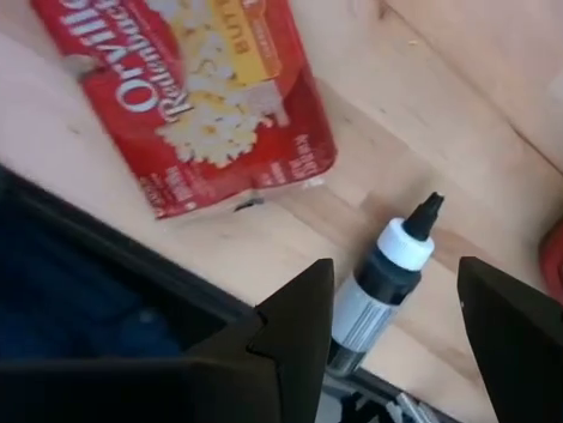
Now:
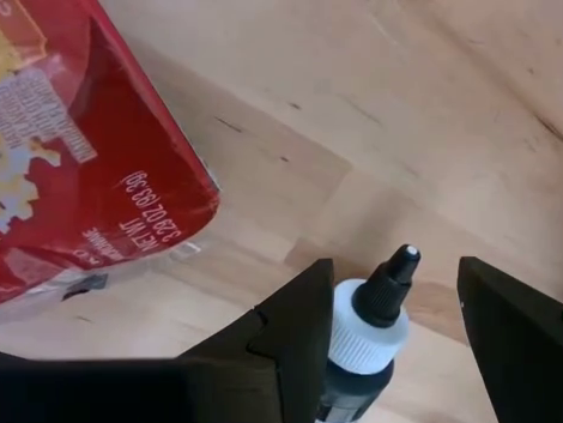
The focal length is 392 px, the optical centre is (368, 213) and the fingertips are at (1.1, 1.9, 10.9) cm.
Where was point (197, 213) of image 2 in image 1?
[327, 160]
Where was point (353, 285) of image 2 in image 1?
[401, 219]
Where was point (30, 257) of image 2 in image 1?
[240, 175]
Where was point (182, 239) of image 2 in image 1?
[317, 174]
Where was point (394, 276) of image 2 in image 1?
[428, 209]
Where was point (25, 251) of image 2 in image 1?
[239, 171]
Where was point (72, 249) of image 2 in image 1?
[262, 173]
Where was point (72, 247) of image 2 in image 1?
[263, 171]
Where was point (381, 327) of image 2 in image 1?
[418, 242]
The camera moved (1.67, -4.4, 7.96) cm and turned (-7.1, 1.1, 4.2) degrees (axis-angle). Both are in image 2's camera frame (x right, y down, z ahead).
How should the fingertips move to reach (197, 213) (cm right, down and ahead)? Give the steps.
Match in image 1: (327, 160)
Lens distortion: small
Without the rotation = (327, 160) rotated by (7.1, -1.1, -4.2) degrees = (313, 113)
Parallax in x = 313 − 197 = 116 px
Pixels from centre = 313 − 368 = -55 px
Depth = (focal length × move right − pixels from centre × move ahead) / parallax = (392 × 1.67 − (-55) × 7.96) / 116 = (654.64 − (-437.8)) / 116 = 1092.44 / 116 = 9.4 cm
Right of the camera = (x − centre x) × depth / focal length = (197 − 368) × 9.4 / 392 = -4.1 cm
Down from the camera = (y − centre y) × depth / focal length = (213 − 213) × 9.4 / 392 = 0.0 cm
From the fingertips = (right, down, depth) − fingertips = (-4.1, 0.0, 9.4) − (1.1, 1.9, 10.9) = (-5.2, -1.9, -1.5) cm
Between the fingers? no
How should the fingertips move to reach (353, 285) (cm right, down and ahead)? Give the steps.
Match in image 1: (401, 219)
Lens distortion: small
Without the rotation = (401, 219) rotated by (7.1, -1.1, -4.2) degrees = (392, 168)
Parallax in y = 168 − 285 = -117 px
Pixels from centre = 168 − 213 = -45 px
Depth = (focal length × move down − pixels from centre × move ahead) / parallax = (392 × (-4.4) − (-45) × 7.96) / (-117) = (-1724.8 − (-358.2)) / (-117) = -1366.6 / (-117) = 11.7 cm
Right of the camera = (x − centre x) × depth / focal length = (353 − 368) × 11.7 / 392 = -0.4 cm
Down from the camera = (y − centre y) × depth / focal length = (285 − 213) × 11.7 / 392 = 2.1 cm
From the fingertips = (right, down, depth) − fingertips = (-0.4, 2.1, 11.7) − (1.1, 1.9, 10.9) = (-1.5, 0.2, 0.8) cm
Between the fingers? maybe
